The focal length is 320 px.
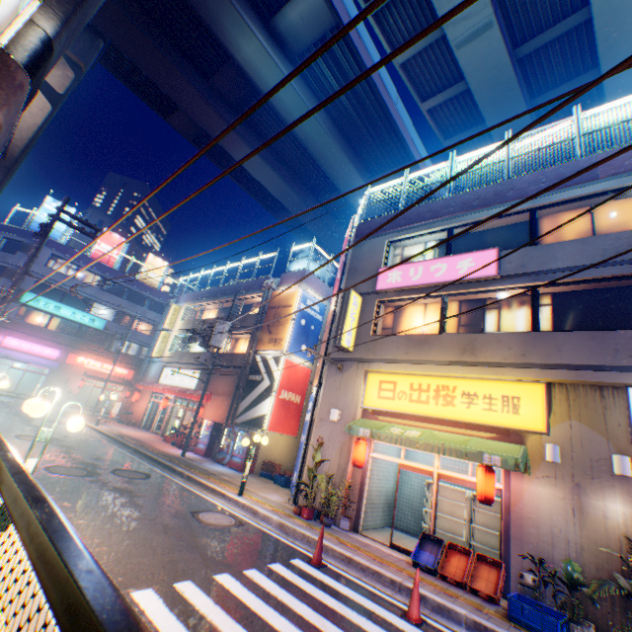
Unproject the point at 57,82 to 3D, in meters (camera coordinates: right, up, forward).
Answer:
(-16.32, 14.76, 19.97)

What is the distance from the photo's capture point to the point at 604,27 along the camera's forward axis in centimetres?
1485

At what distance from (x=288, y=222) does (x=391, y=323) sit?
2894 cm

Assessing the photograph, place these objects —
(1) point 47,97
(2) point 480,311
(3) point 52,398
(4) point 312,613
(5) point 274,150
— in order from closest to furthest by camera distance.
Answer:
1. (4) point 312,613
2. (2) point 480,311
3. (1) point 47,97
4. (5) point 274,150
5. (3) point 52,398

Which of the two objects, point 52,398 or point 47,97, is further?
point 52,398

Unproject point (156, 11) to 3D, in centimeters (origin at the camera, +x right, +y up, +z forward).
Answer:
(-1049, 2003, 2078)

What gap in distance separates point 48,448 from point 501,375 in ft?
56.2

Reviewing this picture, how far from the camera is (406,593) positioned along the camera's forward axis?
7035mm

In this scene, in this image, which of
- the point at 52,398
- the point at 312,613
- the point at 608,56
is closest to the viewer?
the point at 312,613

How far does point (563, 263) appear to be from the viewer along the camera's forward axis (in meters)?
9.52

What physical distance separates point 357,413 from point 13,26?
47.0 ft

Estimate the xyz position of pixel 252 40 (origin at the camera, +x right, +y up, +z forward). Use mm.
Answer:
(-3971, 17148, 19703)

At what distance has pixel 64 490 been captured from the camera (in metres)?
8.63

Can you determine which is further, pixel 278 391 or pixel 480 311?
pixel 278 391

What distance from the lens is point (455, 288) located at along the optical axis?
1130cm

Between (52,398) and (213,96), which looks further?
(52,398)

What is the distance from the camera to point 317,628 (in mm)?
5102

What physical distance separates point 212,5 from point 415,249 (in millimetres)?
18935

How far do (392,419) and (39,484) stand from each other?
1102 cm

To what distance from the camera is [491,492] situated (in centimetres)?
834

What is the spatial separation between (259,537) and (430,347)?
25.5ft

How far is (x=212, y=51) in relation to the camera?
73.4ft

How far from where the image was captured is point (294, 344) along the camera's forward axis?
1998 cm
